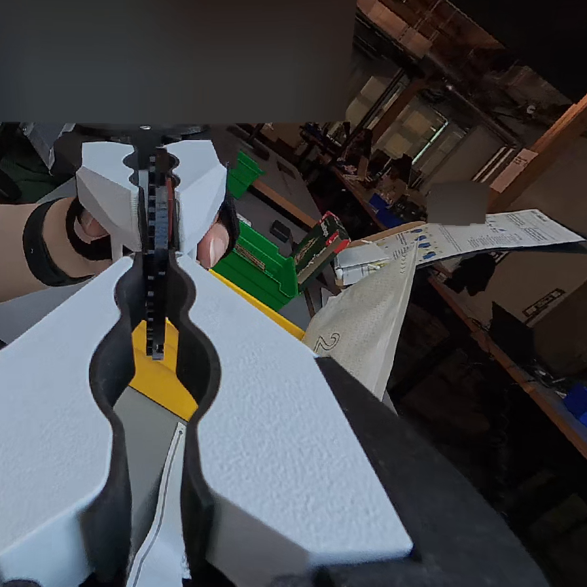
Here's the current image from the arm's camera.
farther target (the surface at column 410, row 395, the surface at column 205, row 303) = The surface at column 410, row 395
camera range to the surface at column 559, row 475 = 230cm
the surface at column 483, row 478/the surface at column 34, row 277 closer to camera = The surface at column 34, row 277
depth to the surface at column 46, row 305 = 57cm
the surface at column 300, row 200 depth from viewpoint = 219cm
